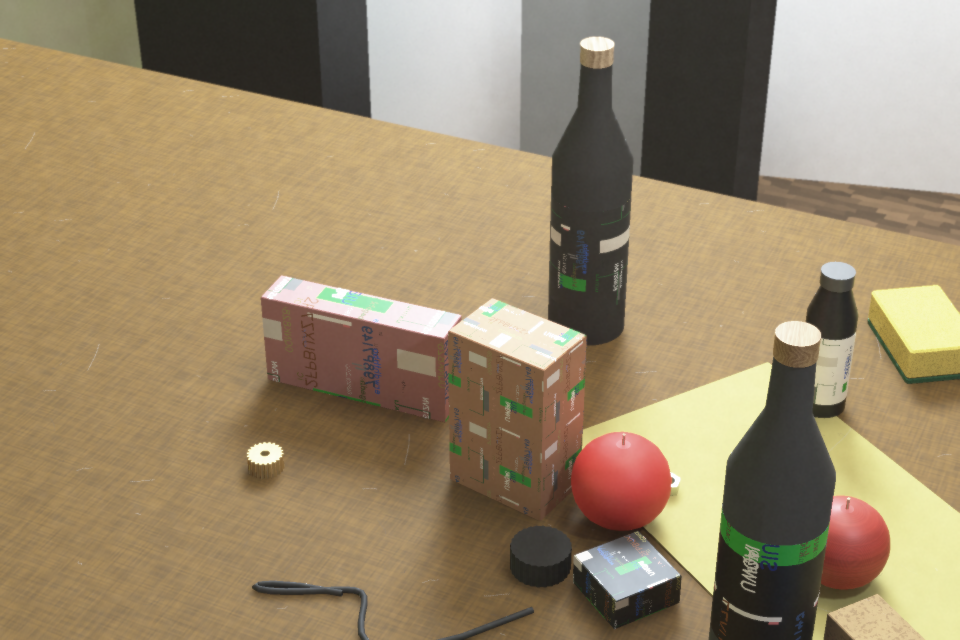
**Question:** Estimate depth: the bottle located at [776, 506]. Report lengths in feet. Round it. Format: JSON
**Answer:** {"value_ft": 4}

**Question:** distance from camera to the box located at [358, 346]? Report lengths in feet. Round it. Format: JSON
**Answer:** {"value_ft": 5}

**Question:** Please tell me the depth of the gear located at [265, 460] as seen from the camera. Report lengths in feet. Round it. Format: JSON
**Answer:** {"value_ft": 5}

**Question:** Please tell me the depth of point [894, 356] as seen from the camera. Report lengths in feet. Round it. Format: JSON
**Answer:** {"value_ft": 5}

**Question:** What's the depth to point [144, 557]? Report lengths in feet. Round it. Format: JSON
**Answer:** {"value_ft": 5}

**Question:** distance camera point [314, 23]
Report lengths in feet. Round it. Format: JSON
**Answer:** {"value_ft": 11}

